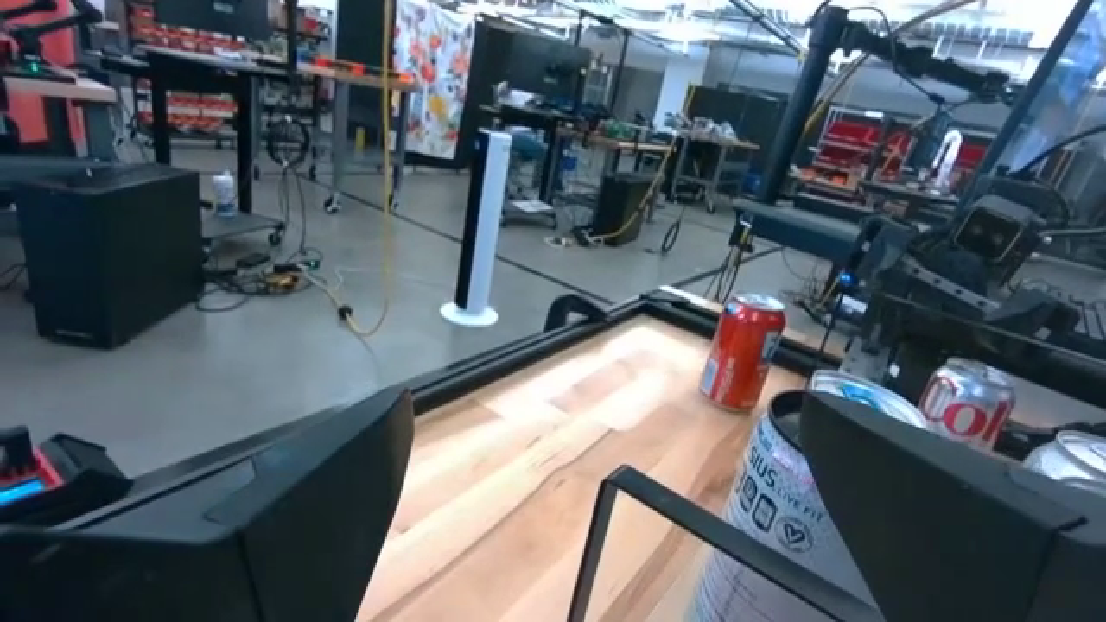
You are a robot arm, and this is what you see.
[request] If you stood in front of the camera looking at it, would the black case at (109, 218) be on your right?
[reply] yes
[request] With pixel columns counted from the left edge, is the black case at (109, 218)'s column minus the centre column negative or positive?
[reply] negative
